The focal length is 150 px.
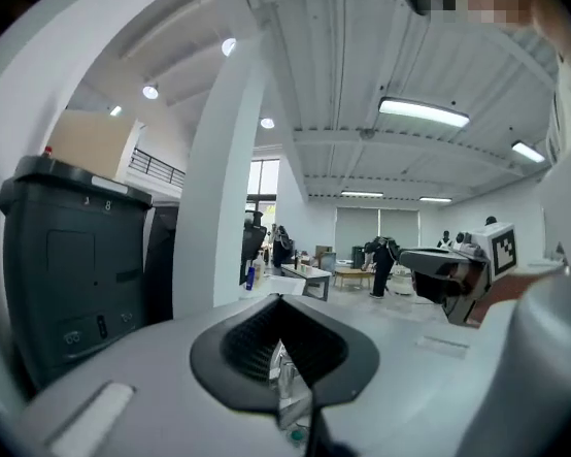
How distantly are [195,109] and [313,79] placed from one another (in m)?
4.924

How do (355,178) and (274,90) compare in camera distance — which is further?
(355,178)

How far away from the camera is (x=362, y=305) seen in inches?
104.86

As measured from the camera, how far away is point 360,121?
179.0cm

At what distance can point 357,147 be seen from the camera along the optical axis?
230.3cm

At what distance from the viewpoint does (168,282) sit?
744 millimetres

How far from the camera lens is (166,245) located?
74.0 centimetres

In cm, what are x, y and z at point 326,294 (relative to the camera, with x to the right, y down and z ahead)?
(53.7, 86.8, 194.1)

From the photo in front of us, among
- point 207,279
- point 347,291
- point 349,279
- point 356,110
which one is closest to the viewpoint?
point 207,279

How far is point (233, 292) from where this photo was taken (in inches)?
26.16

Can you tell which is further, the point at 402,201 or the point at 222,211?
the point at 402,201

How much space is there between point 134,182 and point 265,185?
15.264ft

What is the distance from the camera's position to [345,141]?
2.050 metres

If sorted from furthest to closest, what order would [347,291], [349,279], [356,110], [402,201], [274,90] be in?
[402,201], [349,279], [347,291], [356,110], [274,90]

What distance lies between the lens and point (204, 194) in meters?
0.563

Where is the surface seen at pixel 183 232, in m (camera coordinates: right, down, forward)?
(-0.419, 0.020, 0.571)

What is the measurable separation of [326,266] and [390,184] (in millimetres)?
3059

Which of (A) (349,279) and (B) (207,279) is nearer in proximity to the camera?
(B) (207,279)

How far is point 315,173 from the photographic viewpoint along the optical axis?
371.6cm

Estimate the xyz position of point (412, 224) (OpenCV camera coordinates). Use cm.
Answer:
(495.2, -11.9, 514.4)

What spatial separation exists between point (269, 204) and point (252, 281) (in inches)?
198.67

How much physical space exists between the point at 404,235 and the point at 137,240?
7005 millimetres

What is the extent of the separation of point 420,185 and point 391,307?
11.021ft
